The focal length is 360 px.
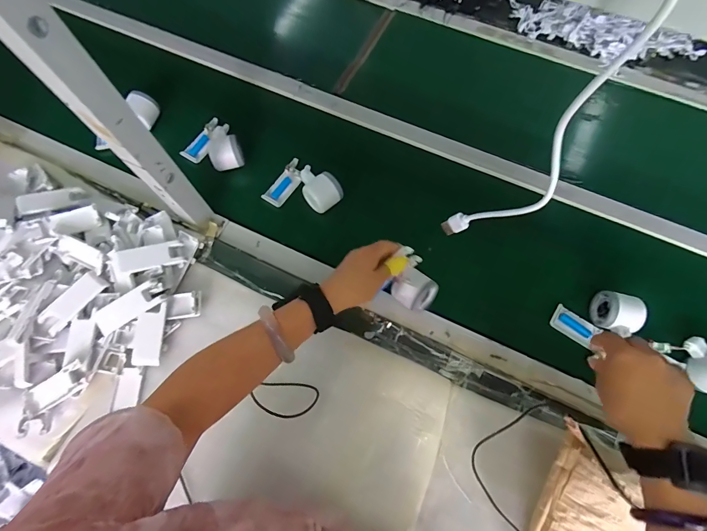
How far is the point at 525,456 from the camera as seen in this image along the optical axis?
50.3 cm

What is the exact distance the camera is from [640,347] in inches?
15.09

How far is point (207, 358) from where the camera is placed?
382 mm

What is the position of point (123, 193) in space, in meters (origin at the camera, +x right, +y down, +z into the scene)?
(-0.445, -0.140, 0.686)

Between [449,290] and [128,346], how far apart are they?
66.9 centimetres

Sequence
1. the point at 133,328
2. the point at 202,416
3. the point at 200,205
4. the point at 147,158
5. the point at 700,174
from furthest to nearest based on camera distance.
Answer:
the point at 700,174, the point at 200,205, the point at 133,328, the point at 147,158, the point at 202,416

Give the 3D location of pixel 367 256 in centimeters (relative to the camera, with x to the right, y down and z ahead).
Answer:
(1.9, -1.2, 45.9)

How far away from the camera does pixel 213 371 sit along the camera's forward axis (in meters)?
0.387

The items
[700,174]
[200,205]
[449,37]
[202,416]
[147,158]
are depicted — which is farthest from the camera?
[700,174]

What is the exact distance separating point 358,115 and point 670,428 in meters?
0.710

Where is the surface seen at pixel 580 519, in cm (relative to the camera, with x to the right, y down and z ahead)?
(25.4, 28.4, 40.3)

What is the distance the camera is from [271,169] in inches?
27.68

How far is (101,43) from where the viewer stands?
59.3 centimetres

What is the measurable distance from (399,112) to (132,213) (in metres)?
0.591

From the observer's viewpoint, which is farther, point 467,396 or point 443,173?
point 443,173

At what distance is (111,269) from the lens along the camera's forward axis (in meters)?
0.559

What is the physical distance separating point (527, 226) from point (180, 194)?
70.4 centimetres

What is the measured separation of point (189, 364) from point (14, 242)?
42.9cm

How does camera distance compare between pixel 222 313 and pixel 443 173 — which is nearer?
pixel 222 313

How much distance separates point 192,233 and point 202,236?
0.017 meters

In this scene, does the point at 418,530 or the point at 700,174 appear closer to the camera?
the point at 418,530

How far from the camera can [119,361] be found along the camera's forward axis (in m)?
0.533

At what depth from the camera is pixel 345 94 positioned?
2.556 ft
